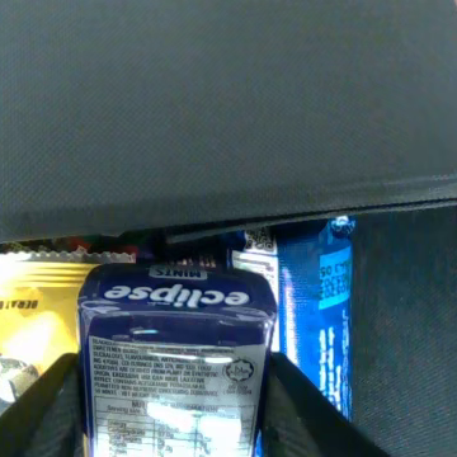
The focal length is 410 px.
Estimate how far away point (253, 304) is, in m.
0.08
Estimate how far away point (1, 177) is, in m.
0.08
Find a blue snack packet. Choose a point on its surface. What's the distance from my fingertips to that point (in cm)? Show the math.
Where the fingertips would meet: at (164, 375), depth: about 9.5 cm
Blue snack packet: at (178, 321), depth: about 7.9 cm
Ahead = object depth - fingertip depth = 7.9 - 9.5 = -1.6 cm
Right of the fingertips: about 0.3 cm
Down from the fingertips: about -1.6 cm
Total distance = sqrt(ahead^2 + right^2 + down^2) = sqrt((-1.6)^2 + 0.3^2 + (-1.6)^2) = 2.3 cm
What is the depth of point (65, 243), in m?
0.12
